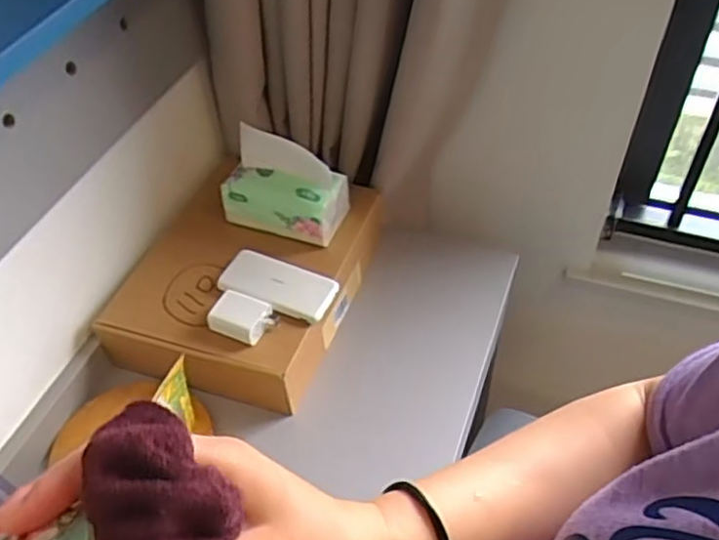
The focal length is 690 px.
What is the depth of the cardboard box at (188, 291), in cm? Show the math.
Edges: (359, 188), (246, 405)
Actual size ≈ 33.6 cm
Size in the image = √((359 − 246)² + (405 − 188)²) = 245 px
Distance from the camera = focal length × actual size / size in the image = 690 × 33.6 / 245 = 94.6 cm
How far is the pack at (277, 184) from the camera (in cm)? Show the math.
Edges: (232, 172), (349, 208)
Actual size ≈ 16.2 cm
Size in the image = √((349 − 232)² + (208 − 172)²) = 122 px
Distance from the camera = focal length × actual size / size in the image = 690 × 16.2 / 122 = 91.6 cm
